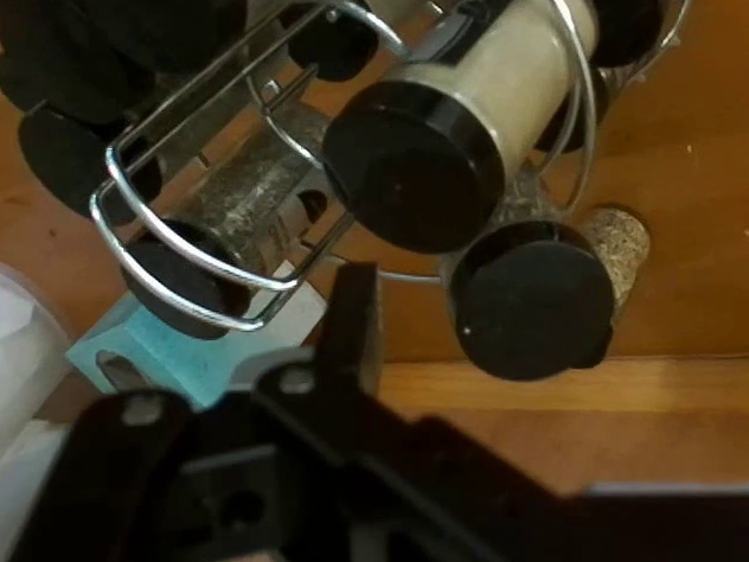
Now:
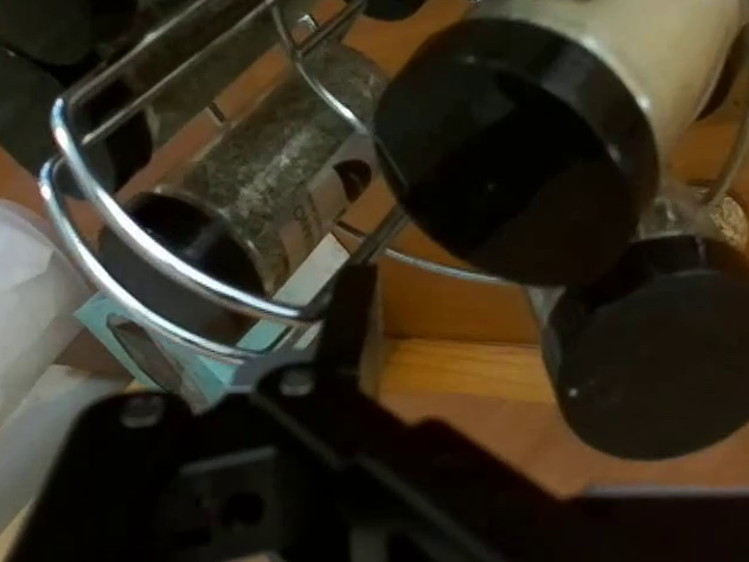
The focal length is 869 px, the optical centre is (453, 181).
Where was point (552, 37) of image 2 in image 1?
[433, 92]
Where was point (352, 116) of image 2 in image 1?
[310, 156]
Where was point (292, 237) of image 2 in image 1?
[268, 250]
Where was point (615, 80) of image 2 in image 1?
[474, 118]
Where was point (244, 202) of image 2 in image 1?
[230, 223]
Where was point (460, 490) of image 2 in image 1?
on the gripper
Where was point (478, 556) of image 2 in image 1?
on the gripper
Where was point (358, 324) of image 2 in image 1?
on the gripper
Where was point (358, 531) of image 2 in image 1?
on the gripper
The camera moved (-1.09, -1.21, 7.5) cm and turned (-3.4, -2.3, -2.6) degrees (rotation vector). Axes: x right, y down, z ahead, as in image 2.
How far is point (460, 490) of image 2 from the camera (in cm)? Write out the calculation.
Same point in image 1: it moves with the camera, so can't triangulate
Depth ≈ 8.7 cm
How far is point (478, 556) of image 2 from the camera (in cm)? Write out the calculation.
Same point in image 1: it moves with the camera, so can't triangulate
Depth ≈ 7.9 cm
